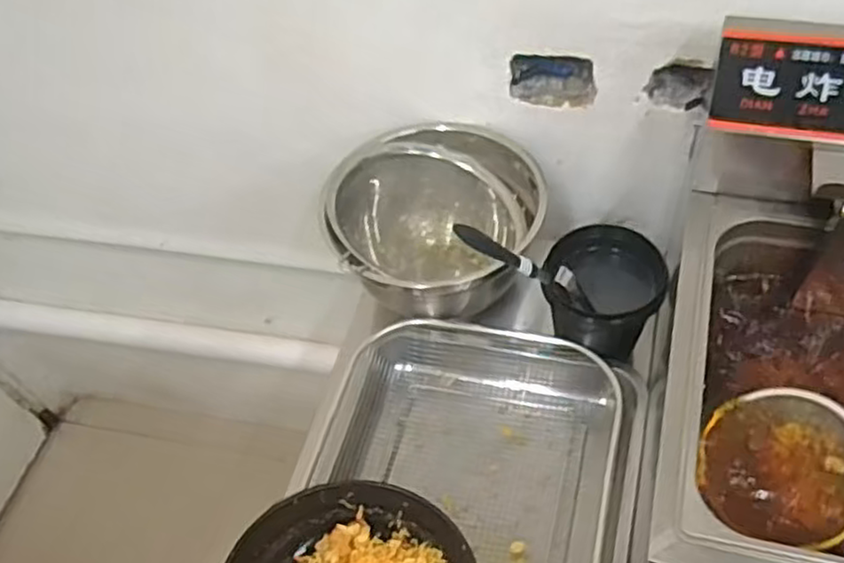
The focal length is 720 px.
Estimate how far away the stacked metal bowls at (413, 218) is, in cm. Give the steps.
Edges: (320, 215), (546, 215)
Physical size ≈ 24.2 cm
Size in pixels = 546 - 320 = 226 px
Depth = focal length × physical size / size in pixels = 720 × 24.2 / 226 = 77.1 cm
